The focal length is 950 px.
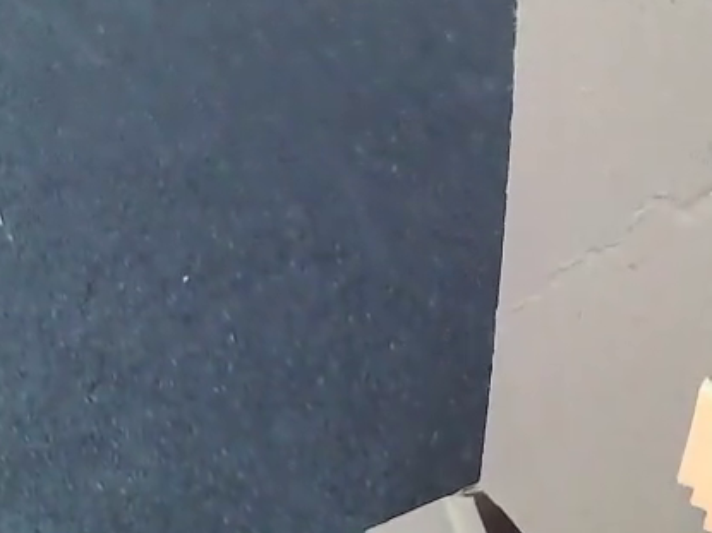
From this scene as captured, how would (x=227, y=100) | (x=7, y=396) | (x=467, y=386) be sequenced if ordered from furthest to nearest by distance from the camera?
(x=227, y=100), (x=467, y=386), (x=7, y=396)

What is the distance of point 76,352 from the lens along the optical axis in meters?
0.262

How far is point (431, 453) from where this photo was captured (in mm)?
270

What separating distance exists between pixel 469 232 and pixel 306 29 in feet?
0.292

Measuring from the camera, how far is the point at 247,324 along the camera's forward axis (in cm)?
27.4

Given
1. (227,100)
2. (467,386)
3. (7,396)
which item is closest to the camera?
(7,396)

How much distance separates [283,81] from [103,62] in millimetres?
60

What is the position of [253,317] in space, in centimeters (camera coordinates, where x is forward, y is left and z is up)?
(27.5, 3.0, -1.5)

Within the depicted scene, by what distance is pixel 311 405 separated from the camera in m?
0.269

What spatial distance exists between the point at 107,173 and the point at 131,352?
5.7 centimetres

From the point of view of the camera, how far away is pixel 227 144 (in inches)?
11.55

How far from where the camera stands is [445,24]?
0.326 metres

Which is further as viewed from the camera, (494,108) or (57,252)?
(494,108)

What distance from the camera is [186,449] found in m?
0.258

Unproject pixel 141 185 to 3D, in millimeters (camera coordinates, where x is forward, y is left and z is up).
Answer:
(283, 65, 24)

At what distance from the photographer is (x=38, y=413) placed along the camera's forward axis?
253 millimetres

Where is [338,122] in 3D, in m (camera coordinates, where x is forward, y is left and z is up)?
(0.303, 0.005, 0.046)

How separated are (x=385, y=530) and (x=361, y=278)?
7.6cm

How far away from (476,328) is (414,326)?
0.063 feet

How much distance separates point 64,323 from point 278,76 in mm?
107

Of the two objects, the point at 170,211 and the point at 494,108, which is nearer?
the point at 170,211

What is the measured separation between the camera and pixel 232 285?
0.277m

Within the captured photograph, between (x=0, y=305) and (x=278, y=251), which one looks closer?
(x=0, y=305)
